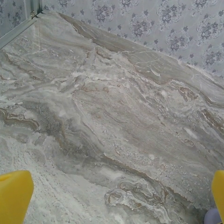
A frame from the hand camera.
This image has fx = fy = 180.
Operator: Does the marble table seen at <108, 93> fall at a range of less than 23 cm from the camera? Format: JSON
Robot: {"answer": false}
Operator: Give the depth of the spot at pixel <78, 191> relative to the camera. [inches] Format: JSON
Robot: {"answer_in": 10.3}
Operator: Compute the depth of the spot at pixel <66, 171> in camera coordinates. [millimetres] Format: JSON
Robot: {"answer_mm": 275}
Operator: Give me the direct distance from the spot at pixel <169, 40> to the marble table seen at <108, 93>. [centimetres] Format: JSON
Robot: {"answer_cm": 27.9}
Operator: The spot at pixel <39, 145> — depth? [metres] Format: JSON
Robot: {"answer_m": 0.289}
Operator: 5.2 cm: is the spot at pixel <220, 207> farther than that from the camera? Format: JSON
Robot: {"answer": true}
